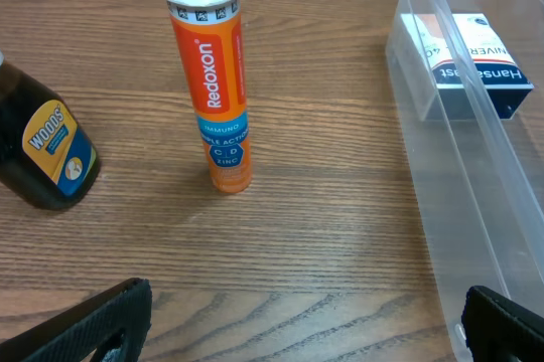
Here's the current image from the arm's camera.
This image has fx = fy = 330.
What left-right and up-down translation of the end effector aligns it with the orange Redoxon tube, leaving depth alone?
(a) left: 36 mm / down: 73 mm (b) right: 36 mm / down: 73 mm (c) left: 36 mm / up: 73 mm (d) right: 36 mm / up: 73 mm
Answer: (c) left: 36 mm / up: 73 mm
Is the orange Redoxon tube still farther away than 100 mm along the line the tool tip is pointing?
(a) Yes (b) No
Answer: (b) No
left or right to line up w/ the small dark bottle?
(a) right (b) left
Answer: (b) left
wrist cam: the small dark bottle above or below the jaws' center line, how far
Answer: up: 11 mm
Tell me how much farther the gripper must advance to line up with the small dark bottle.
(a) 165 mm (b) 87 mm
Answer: (b) 87 mm
